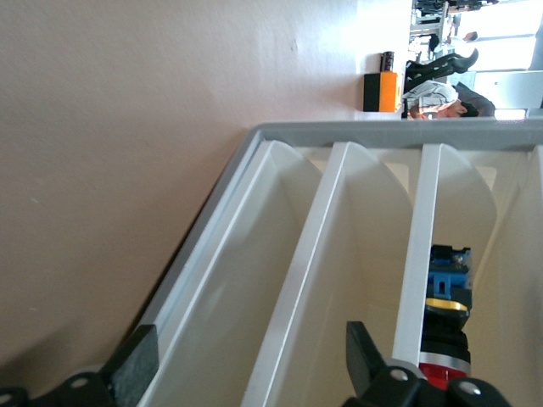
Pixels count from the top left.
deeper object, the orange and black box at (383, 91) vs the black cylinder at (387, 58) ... The black cylinder
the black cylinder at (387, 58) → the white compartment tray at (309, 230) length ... 70 centimetres
